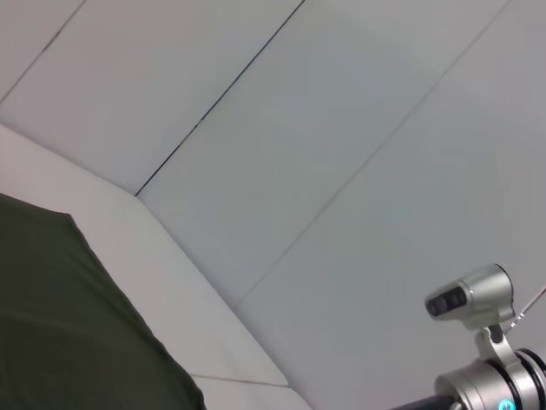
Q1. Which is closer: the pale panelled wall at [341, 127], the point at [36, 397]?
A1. The point at [36, 397].

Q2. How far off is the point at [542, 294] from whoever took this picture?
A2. 32.5 in.

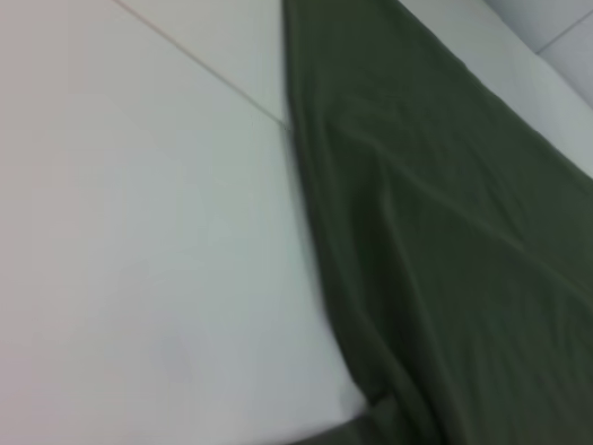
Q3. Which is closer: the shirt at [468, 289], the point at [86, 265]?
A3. The point at [86, 265].

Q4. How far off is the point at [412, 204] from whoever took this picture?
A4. 16.8 in.

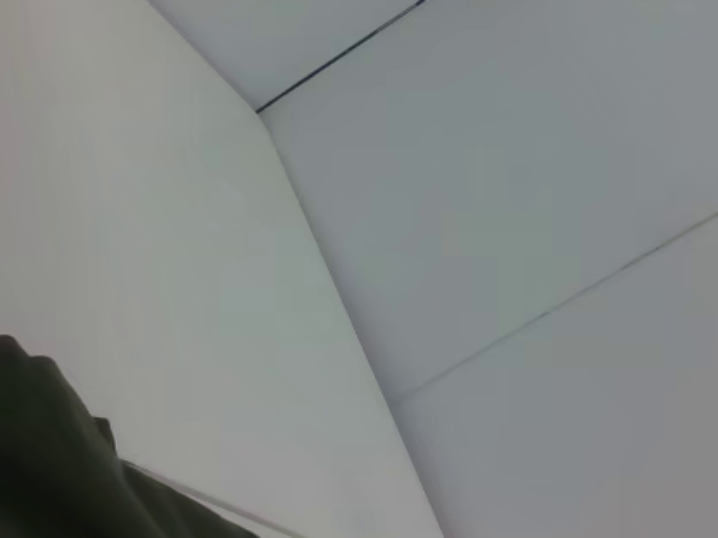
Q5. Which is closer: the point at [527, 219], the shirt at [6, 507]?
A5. The shirt at [6, 507].

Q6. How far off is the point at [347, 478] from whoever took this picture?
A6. 29.7 in.

